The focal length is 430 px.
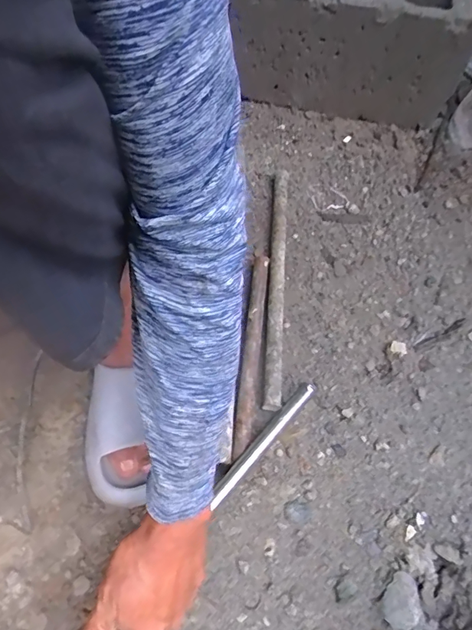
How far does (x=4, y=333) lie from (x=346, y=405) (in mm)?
448

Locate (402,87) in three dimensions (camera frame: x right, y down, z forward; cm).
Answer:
(27.7, -37.8, 71.6)

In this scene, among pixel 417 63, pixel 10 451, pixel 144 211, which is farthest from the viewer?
pixel 417 63

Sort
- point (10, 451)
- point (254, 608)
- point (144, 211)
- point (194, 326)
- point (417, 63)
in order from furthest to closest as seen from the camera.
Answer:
point (417, 63) > point (10, 451) > point (254, 608) > point (194, 326) > point (144, 211)

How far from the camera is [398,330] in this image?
0.601 metres

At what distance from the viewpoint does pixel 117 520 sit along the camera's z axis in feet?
1.558

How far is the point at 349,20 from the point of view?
0.639 m

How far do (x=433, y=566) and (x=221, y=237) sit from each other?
42.9 centimetres

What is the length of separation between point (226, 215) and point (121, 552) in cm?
29.7

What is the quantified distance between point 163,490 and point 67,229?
9.12 inches

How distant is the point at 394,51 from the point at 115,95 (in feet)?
1.883

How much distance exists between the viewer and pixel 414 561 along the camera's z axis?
18.27 inches

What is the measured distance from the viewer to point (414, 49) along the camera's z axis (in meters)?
0.626

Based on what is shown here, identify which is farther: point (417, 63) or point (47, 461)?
point (417, 63)

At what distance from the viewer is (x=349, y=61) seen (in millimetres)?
676

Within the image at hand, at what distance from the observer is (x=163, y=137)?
22.6cm

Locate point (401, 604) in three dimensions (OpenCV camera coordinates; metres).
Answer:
(0.163, 0.285, 0.424)

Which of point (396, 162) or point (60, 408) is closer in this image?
point (60, 408)

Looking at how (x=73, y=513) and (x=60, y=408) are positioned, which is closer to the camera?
(x=73, y=513)

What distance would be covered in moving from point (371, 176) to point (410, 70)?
0.172 metres

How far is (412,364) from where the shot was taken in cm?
56.6

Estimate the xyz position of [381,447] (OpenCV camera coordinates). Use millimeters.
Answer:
(174, 160, 517)

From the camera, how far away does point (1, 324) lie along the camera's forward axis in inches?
22.13
